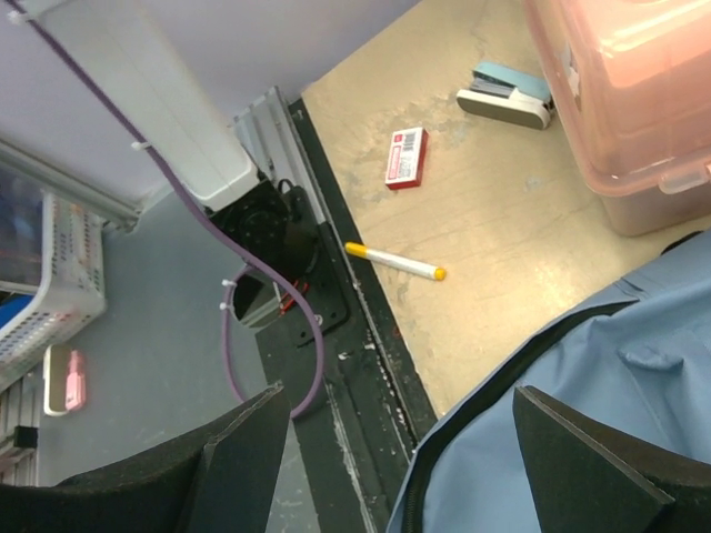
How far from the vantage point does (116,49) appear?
31.8cm

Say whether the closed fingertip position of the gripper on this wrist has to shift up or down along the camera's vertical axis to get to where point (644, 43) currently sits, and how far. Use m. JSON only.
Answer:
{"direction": "up", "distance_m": 0.143}

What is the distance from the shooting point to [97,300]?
709 mm

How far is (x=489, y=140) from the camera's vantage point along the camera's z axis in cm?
49.3

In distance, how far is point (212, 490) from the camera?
0.089 meters

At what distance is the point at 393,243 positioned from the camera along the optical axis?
1.675 ft

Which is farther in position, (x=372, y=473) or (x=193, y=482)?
(x=372, y=473)

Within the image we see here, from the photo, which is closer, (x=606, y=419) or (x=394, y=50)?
(x=606, y=419)

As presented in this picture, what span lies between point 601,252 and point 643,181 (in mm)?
120

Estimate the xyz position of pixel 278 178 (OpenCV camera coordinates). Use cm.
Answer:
(-9.9, -11.5, 64.5)

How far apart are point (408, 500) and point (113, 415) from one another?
1.546 ft

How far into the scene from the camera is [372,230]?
0.533 m

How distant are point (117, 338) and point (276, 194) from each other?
38.3 centimetres

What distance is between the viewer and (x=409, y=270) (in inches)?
19.00

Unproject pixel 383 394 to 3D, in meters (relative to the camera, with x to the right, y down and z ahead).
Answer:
(0.027, 0.120, 0.449)

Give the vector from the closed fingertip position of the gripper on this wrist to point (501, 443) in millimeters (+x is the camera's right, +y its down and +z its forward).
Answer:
(80, 76, 155)

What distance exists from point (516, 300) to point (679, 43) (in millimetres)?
246

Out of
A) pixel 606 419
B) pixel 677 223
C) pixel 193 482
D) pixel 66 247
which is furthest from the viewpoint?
pixel 66 247

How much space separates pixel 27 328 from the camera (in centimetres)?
66.0

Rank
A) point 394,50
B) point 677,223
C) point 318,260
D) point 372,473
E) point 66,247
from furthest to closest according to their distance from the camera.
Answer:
point 66,247
point 394,50
point 318,260
point 372,473
point 677,223

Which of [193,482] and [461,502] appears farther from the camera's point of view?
[461,502]

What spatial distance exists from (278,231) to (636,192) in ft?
1.001

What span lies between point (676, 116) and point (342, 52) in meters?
0.544

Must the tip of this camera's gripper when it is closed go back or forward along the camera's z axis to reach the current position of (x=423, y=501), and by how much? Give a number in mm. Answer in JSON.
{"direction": "forward", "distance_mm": 158}

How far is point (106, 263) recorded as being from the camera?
2.538 ft

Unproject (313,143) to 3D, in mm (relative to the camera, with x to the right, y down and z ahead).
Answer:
(-52, -160, 640)

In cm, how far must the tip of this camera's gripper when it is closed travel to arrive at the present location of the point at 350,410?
33.2
